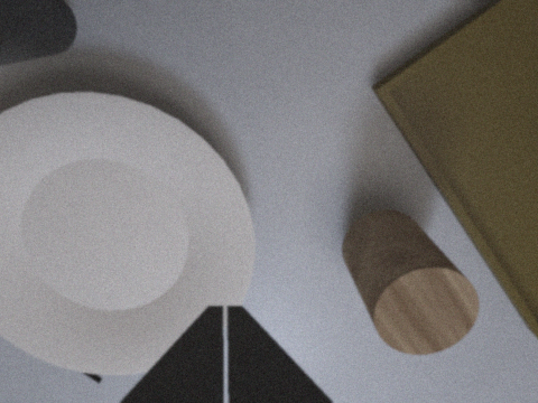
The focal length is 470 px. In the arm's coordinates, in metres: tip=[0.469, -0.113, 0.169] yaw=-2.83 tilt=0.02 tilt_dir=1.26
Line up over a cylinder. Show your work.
Cylinder: at (408, 283)
Where the gripper would land: (227, 180)
Error right in the image ≈ 0.076 m
Error up in the image ≈ -0.030 m
Image right, in the arm's axes = (cos(yaw), sin(yaw)) = (cos(-2.83), sin(-2.83)) = (-0.952, -0.307)
Image up, in the arm's axes = (-sin(yaw), cos(yaw)) = (0.307, -0.952)
Move = error right × image right + error up × image up = 0.076 × (-0.952, -0.307) + (-0.030) × (0.307, -0.952) = (-0.082, 0.005) m
Goal = tip + move = (0.469, -0.113) + (-0.082, 0.005) = (0.387, -0.108) m
Length of the move = √((-0.082)² + 0.005²) = 0.082 m
Lined up before moving (within 0.02 m)? 0.082 ≥ 0.02, so no
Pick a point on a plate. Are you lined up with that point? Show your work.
Plate: at (94, 231)
Where the gripper would land: (227, 180)
Error right in the image ≈ -0.073 m
Error up in the image ≈ -0.033 m
Image right, in the arm's axes = (cos(yaw), sin(yaw)) = (cos(-2.83), sin(-2.83)) = (-0.952, -0.307)
Image up, in the arm's axes = (-sin(yaw), cos(yaw)) = (0.307, -0.952)
Move = error right × image right + error up × image up = -0.073 × (-0.952, -0.307) + (-0.033) × (0.307, -0.952) = (0.059, 0.054) m
Goal = tip + move = (0.469, -0.113) + (0.059, 0.054) = (0.528, -0.059) m
Length of the move = √(0.059² + 0.054²) = 0.080 m
Lined up (within 0.02 m)? 0.080 ≥ 0.02, so no
